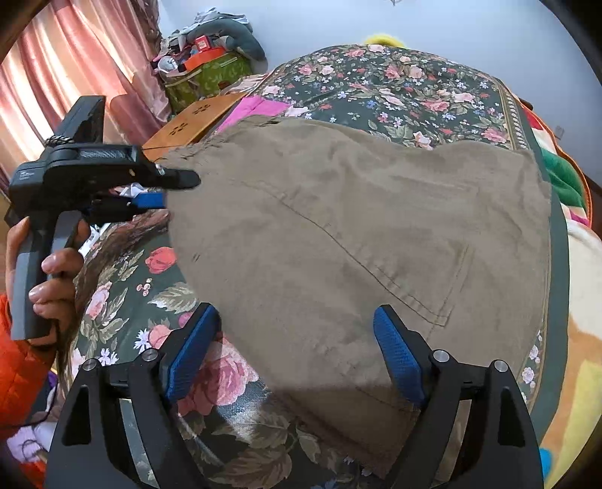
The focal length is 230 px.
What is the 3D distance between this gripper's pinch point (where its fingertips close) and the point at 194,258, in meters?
0.07

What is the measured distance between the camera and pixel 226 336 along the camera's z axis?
0.10 meters

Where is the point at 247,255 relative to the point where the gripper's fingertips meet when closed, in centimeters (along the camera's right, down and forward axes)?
(-2.8, -3.3, 0.3)

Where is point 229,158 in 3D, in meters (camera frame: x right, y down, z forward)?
(-0.063, -0.089, 0.210)

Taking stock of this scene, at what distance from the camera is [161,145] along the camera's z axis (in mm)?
651

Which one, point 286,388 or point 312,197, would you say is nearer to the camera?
point 286,388

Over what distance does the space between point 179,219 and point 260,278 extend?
9.1cm

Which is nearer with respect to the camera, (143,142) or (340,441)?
(340,441)

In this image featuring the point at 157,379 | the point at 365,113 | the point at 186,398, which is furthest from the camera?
the point at 365,113

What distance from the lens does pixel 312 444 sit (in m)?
0.07

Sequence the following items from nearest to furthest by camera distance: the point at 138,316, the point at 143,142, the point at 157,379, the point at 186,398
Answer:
1. the point at 157,379
2. the point at 186,398
3. the point at 138,316
4. the point at 143,142

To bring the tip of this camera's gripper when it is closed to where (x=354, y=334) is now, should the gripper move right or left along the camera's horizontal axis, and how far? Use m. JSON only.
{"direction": "right", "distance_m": 0.027}

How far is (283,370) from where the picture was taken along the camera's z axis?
91 mm

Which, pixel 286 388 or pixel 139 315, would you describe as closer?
pixel 286 388

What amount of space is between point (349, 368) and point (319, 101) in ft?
1.26

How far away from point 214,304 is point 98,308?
10.7 centimetres

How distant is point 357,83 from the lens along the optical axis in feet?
1.62

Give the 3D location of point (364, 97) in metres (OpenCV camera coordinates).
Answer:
(0.113, -0.243, 0.304)

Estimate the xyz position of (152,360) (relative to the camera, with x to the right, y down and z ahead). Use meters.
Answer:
(-0.050, 0.039, 0.064)

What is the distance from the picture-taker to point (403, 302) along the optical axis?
11.0 cm

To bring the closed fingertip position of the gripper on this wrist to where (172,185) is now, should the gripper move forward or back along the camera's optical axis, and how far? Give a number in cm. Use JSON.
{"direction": "forward", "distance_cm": 4.7}

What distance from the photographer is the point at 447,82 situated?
35.3cm

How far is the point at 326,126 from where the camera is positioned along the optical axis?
221 millimetres

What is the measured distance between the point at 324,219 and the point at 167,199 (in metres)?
0.14

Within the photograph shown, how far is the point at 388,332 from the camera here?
0.09 meters

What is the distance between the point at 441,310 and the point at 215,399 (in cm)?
11.9

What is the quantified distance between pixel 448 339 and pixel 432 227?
2.91 inches
